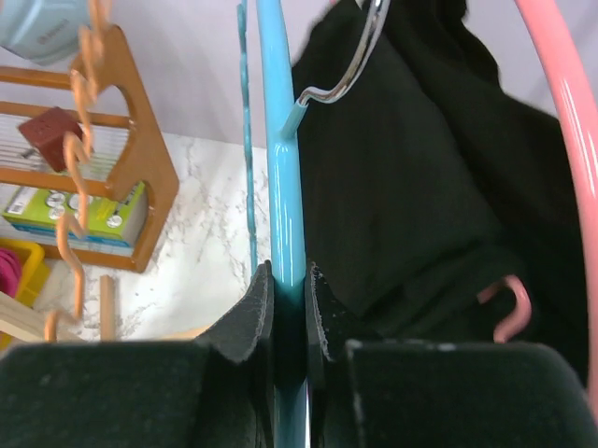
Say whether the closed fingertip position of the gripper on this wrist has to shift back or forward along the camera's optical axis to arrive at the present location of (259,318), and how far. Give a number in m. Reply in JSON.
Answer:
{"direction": "back", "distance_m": 0.056}

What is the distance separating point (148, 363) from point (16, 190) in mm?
727

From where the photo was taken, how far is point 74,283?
1.871 ft

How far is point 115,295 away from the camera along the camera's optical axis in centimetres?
56.1

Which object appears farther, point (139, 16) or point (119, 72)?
point (139, 16)

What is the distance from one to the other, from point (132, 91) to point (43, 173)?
0.163 m

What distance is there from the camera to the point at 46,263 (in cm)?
58.3

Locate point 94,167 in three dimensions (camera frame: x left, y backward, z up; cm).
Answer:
(28.4, -50.9, 8.1)

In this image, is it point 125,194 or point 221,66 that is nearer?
point 125,194

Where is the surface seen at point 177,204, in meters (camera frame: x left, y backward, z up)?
(0.217, -0.659, 0.036)

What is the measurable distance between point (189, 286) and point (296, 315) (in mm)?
488

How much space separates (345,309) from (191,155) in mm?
685

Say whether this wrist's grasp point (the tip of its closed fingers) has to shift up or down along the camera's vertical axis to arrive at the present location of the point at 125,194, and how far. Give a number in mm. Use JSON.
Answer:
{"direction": "up", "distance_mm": 62}

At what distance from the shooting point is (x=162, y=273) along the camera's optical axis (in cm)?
58.4

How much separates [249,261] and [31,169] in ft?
1.090

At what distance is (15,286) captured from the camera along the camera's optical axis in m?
0.479

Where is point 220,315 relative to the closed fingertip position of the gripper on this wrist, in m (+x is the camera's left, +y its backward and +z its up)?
(0.114, -0.400, -0.115)

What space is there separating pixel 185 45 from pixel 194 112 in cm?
13.7

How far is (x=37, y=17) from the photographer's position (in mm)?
352

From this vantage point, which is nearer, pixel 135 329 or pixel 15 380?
pixel 15 380

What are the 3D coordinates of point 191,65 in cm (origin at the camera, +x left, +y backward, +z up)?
(18.0, -61.4, 26.9)

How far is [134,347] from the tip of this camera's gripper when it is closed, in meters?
0.116

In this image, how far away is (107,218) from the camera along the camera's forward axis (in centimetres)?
55.8

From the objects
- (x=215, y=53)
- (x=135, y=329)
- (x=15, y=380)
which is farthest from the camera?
(x=215, y=53)

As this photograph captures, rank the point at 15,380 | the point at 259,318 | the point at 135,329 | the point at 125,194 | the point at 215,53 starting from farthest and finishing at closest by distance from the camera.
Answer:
1. the point at 215,53
2. the point at 135,329
3. the point at 125,194
4. the point at 259,318
5. the point at 15,380

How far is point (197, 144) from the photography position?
74.2cm

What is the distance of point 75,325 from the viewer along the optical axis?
506mm
